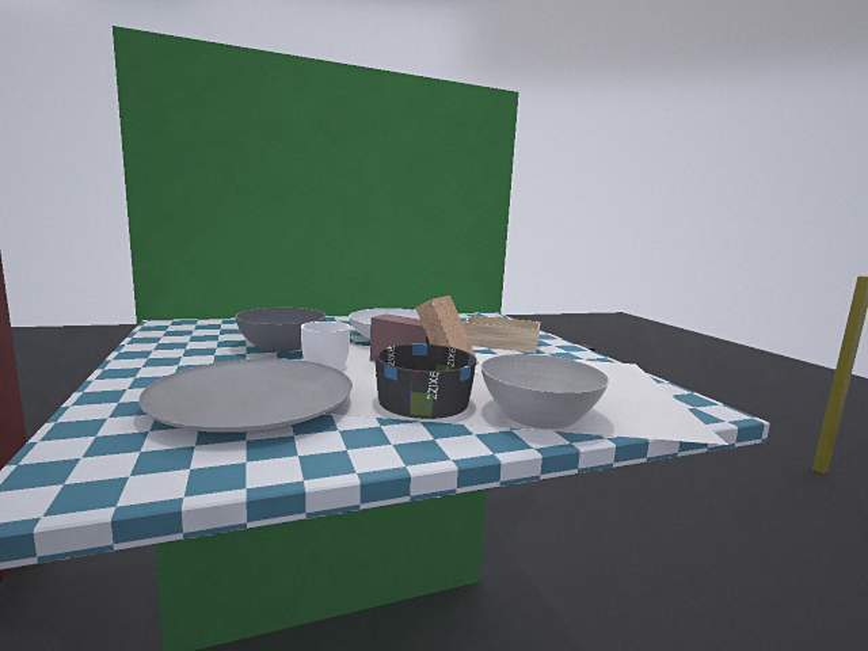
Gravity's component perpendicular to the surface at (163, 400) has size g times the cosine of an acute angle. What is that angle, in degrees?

20

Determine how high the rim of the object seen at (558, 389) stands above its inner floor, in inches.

2.1

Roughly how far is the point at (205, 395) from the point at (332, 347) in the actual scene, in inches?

7.4

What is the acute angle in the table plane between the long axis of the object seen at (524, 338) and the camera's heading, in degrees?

75

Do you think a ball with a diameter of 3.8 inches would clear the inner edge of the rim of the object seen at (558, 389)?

Yes.

